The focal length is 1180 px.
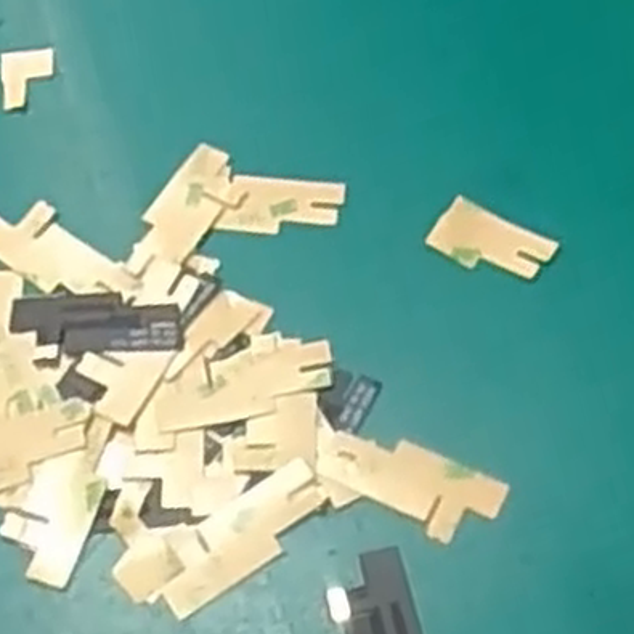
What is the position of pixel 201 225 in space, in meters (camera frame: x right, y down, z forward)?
(-0.028, -0.021, 0.290)

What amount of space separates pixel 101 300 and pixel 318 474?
6.7 centimetres

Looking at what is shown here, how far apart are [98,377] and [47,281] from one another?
0.096 ft

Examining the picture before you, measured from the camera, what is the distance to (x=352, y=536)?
253mm

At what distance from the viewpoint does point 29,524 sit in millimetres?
255

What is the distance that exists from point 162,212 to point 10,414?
61 millimetres

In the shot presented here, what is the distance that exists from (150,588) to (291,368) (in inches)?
2.31

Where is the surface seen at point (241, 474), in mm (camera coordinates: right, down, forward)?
(-17, 35, 258)

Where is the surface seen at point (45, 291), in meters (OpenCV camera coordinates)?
(-0.064, -0.005, 0.283)

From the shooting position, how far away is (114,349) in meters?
0.273

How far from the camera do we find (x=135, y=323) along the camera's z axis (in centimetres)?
27.5

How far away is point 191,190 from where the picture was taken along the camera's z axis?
29.3 centimetres

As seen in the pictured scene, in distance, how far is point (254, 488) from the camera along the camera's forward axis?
0.255 m

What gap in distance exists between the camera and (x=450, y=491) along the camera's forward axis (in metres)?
0.254

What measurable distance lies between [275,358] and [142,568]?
57 mm

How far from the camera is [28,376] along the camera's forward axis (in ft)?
0.893

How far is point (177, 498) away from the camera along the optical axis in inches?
10.13
